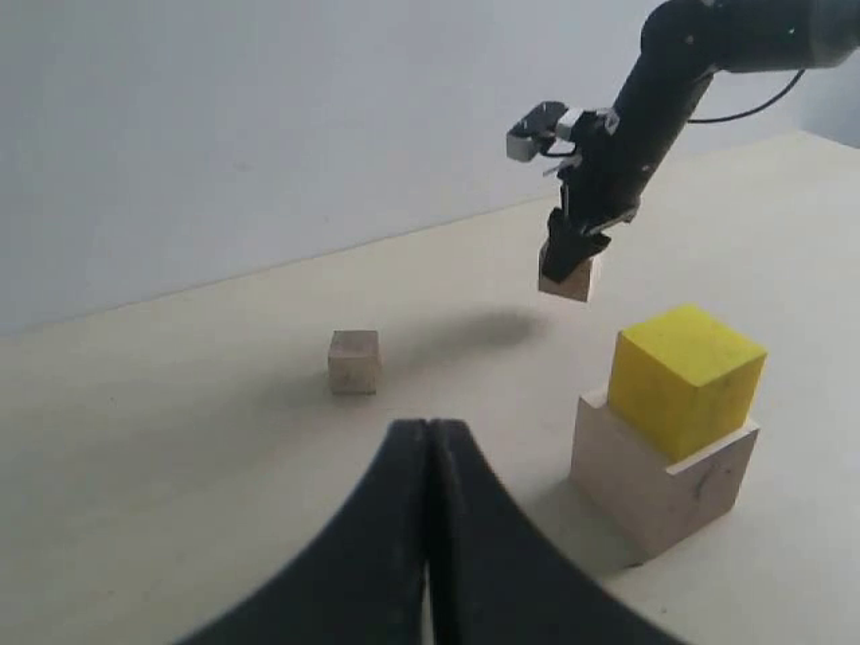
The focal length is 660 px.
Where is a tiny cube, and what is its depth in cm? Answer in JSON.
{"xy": [354, 352], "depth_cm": 55.6}
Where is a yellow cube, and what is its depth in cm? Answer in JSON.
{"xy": [685, 370], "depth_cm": 37.4}
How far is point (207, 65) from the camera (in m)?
0.616
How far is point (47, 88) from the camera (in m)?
0.569
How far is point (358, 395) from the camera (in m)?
0.570
